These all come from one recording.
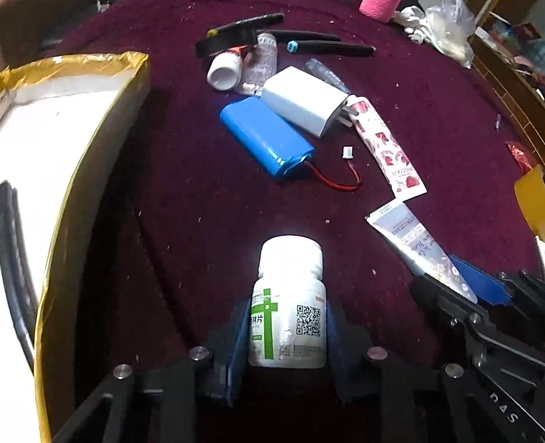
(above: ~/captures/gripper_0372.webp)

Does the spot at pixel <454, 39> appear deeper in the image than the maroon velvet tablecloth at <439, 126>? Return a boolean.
true

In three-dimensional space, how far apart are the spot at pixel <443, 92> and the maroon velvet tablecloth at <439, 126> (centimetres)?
12.9 centimeters

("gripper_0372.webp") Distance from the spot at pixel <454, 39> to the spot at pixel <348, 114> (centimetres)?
55.1 centimeters

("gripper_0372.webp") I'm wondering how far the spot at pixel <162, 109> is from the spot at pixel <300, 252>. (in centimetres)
15.5 centimeters

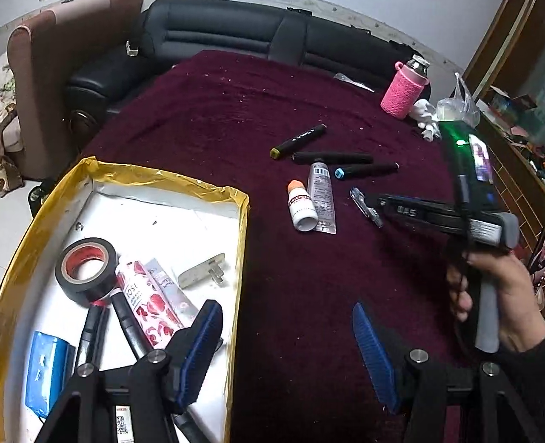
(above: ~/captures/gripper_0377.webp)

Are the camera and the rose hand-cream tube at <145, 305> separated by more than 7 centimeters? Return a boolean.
true

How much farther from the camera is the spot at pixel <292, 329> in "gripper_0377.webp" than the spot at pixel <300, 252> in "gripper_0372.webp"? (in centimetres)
9.5 centimeters

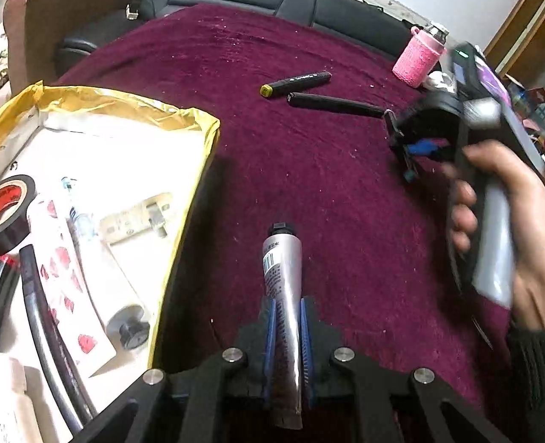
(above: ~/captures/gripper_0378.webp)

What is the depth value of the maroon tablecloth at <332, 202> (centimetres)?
20.1 centimeters

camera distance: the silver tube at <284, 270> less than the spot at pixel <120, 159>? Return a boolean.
true

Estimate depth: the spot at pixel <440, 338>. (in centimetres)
15.8 centimeters

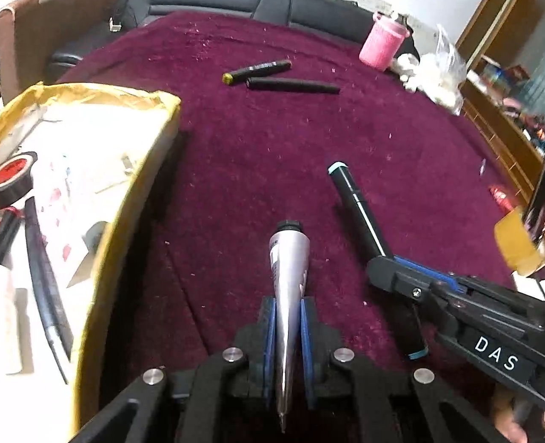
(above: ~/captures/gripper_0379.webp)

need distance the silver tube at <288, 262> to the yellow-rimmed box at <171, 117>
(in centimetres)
14.5 centimeters

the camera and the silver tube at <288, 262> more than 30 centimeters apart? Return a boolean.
false

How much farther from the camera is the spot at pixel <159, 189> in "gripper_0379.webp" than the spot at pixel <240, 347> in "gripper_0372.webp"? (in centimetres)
9.5 centimeters

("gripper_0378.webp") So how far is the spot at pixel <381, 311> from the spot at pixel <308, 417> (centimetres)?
8.7 centimeters

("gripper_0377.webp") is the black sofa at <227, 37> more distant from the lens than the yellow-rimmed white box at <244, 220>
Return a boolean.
true

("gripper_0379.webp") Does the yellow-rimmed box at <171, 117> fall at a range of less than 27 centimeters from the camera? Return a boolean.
true

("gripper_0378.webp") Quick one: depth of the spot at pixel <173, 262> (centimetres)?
10.2 centimeters

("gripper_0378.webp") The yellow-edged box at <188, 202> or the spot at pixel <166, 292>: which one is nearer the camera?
the spot at pixel <166, 292>

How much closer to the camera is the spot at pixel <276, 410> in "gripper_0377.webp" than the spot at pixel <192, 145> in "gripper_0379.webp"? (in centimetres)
5.5 centimeters

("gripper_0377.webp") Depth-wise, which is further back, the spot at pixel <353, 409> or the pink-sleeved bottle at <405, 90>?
the pink-sleeved bottle at <405, 90>

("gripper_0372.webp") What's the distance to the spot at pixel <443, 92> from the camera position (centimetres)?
30.8 centimeters

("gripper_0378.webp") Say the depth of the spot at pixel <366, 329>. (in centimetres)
14.9 centimeters

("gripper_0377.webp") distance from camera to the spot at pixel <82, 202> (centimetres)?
21.6 centimeters

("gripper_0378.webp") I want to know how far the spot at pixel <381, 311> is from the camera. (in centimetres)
15.9 centimeters

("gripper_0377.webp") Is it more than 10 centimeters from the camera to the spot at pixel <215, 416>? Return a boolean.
true

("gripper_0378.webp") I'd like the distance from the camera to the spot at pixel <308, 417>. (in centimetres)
11.0 centimeters

